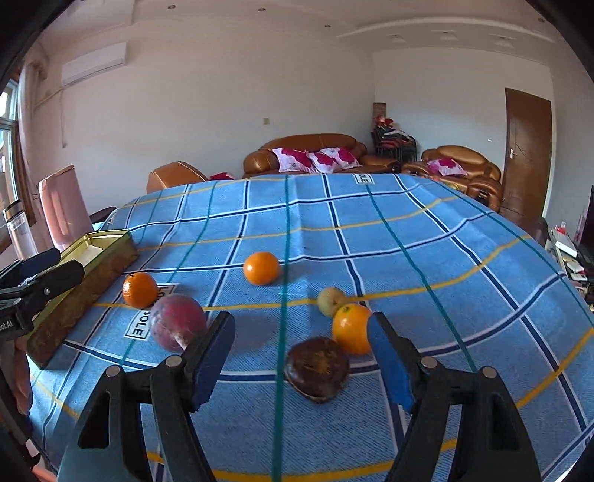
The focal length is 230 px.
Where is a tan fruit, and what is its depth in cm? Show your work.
Location: (333, 298)
Edges: (320, 310), (341, 290)
Span in pixels = sqrt((341 - 320)^2 + (310 - 290)^2) = 29 px
True span ≈ 2.6 cm
Depth = focal length * true span / span in pixels = 230 * 2.6 / 29 = 20.6 cm
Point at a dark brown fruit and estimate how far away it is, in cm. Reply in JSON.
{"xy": [316, 365], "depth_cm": 13.1}
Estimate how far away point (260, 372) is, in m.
0.15
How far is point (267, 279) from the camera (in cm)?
24.0
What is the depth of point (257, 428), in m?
0.12
